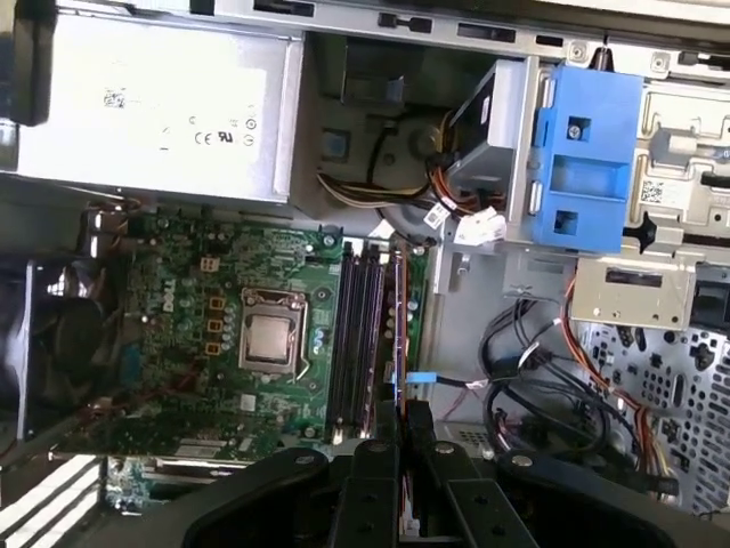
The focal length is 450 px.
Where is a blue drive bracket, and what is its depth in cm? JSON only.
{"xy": [586, 131], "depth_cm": 20.8}
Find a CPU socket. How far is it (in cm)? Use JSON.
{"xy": [275, 314], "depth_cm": 35.9}
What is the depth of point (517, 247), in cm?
23.5
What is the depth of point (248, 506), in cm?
9.0
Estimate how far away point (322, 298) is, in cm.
36.4
